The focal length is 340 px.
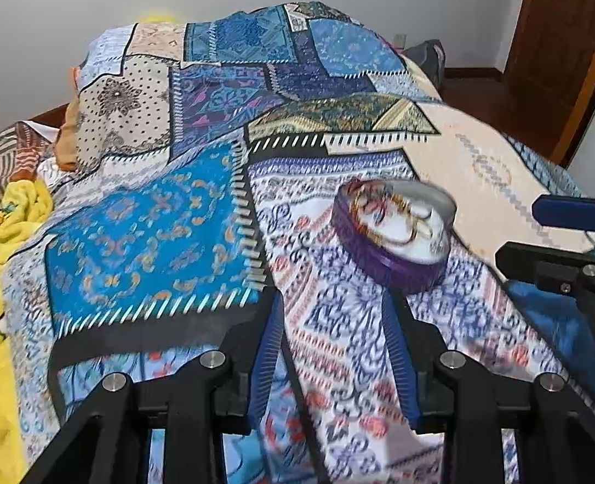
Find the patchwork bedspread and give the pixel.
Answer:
(202, 208)

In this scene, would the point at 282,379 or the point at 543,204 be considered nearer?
the point at 543,204

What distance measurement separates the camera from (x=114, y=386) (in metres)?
0.070

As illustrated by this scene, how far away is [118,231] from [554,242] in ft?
1.394

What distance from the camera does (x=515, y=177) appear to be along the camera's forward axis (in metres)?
0.338

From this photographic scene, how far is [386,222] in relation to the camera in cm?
25.2

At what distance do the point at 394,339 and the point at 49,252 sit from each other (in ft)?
1.081

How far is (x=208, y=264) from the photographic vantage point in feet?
0.881

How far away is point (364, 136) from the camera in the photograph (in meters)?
0.360

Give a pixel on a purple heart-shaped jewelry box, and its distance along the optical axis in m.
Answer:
(396, 231), 0.245 m

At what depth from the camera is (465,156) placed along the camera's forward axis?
1.173ft

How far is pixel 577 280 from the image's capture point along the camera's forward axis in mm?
100

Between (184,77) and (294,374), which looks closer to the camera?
(294,374)

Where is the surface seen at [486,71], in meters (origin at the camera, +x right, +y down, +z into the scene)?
(1.275, -1.152, 1.813)

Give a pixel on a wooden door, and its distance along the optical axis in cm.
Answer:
(579, 0), 93.5 cm

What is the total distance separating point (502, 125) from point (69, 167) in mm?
1932

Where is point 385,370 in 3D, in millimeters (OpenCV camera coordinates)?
(53, 82, 196)

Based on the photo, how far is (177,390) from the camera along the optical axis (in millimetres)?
71

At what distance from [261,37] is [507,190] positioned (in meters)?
0.652

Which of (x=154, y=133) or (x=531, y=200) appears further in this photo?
(x=154, y=133)
